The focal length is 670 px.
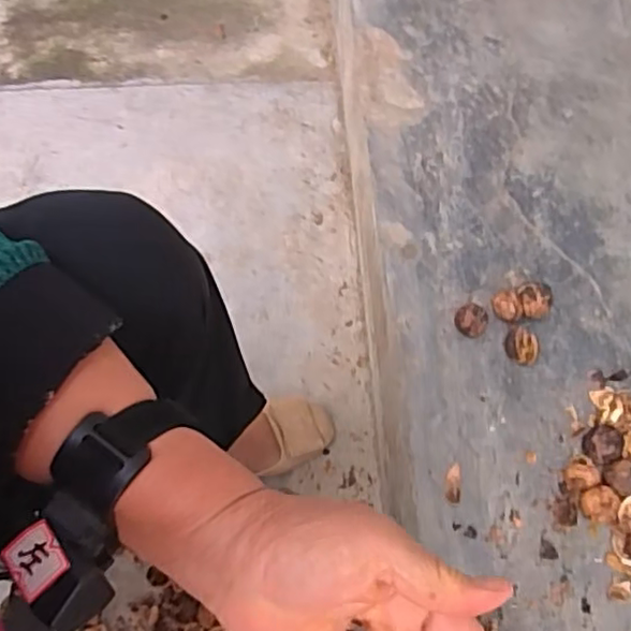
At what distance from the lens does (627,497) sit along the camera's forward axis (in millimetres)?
588

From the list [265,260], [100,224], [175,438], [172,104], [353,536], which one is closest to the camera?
[353,536]

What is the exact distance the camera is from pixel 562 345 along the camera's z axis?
669 mm

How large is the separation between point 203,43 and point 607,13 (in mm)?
591

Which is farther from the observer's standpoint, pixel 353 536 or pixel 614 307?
pixel 614 307

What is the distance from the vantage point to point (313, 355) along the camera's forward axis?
86.2cm

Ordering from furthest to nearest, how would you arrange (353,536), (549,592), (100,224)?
(549,592)
(100,224)
(353,536)

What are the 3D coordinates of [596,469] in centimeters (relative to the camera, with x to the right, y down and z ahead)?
(24.6, 13.5, 59.1)

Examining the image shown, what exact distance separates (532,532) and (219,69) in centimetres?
80.5

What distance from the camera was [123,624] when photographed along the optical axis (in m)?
0.736

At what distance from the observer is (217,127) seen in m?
1.006

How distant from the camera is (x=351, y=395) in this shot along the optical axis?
84.3 centimetres

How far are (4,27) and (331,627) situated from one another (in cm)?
108.8

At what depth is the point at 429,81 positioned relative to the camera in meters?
0.810

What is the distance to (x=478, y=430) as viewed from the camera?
0.630 metres

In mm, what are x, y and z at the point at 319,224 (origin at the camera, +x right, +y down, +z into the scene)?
(5, -126, 938)

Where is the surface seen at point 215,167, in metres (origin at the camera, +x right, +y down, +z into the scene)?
(-0.145, -0.213, 0.975)

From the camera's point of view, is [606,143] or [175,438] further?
[606,143]

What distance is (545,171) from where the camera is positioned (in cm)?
75.3

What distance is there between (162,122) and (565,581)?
31.69 inches

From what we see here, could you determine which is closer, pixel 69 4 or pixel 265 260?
pixel 265 260

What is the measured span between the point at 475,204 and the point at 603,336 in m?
0.192

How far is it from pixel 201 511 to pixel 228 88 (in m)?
0.861
